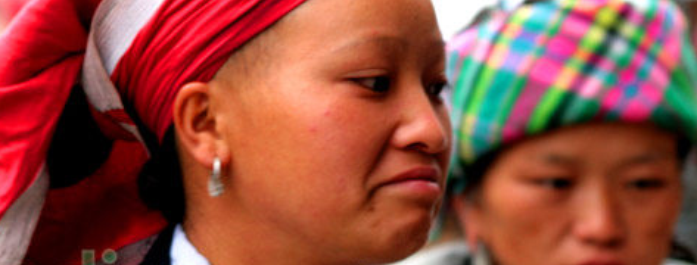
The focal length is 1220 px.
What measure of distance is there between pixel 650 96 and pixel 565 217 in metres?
0.33

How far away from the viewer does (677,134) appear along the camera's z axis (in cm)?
281

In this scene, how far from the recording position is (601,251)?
2.69 metres

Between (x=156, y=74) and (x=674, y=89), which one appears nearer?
(x=156, y=74)

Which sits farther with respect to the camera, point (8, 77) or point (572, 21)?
point (572, 21)

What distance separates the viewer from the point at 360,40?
1.87 meters

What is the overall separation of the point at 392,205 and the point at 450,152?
7.3 inches

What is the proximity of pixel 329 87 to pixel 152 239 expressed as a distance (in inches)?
18.6

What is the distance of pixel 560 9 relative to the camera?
280 cm

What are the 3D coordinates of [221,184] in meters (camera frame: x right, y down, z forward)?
(-0.20, 0.08, 1.93)

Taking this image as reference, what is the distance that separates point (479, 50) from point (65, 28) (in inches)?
46.3

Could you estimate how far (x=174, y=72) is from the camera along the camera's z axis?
195 centimetres

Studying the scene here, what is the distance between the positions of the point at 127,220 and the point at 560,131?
108 centimetres

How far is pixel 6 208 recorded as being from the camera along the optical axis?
1.88 m

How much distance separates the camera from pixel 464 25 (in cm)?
297

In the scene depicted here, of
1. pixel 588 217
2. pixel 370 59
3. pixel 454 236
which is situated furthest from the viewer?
pixel 454 236

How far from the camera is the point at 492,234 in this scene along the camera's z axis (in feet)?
9.43

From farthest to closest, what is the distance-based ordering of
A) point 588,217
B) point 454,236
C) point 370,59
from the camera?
1. point 454,236
2. point 588,217
3. point 370,59

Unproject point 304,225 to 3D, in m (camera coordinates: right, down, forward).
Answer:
(-0.07, 0.14, 1.88)

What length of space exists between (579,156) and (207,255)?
1043 millimetres

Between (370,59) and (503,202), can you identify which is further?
(503,202)

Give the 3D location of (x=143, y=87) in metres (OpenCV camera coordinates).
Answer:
(-0.34, -0.07, 2.01)

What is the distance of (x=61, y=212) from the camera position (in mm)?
2047
